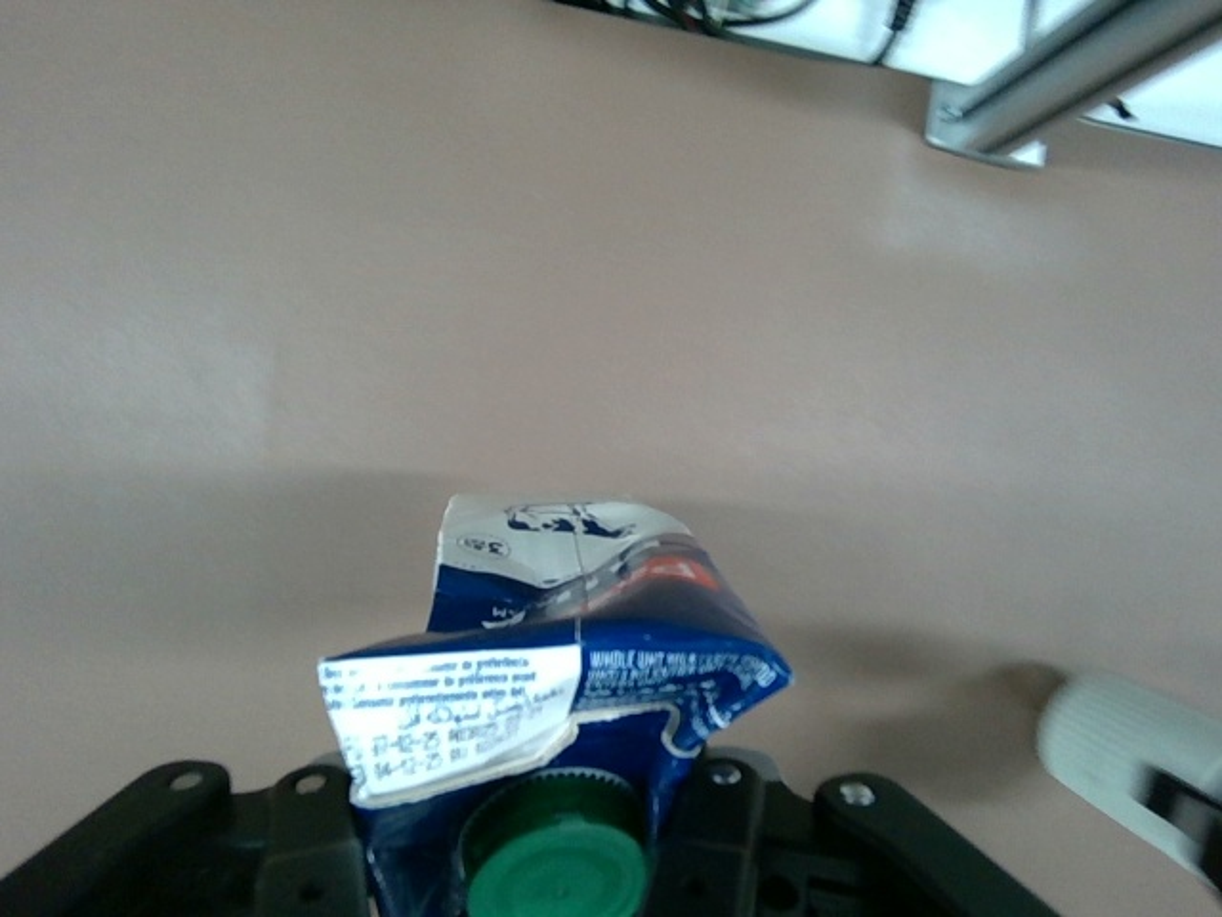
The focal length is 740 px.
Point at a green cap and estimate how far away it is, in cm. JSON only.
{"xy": [548, 849], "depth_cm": 10.2}
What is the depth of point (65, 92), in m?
0.392
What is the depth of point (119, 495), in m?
0.406
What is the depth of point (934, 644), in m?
0.485
